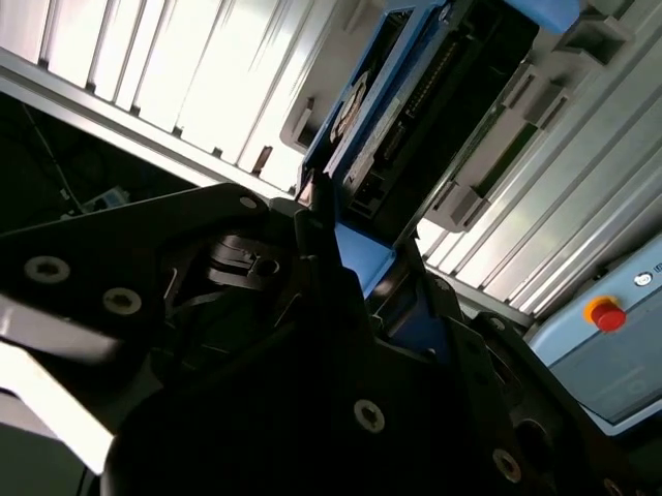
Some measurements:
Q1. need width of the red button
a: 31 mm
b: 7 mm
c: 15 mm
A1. a

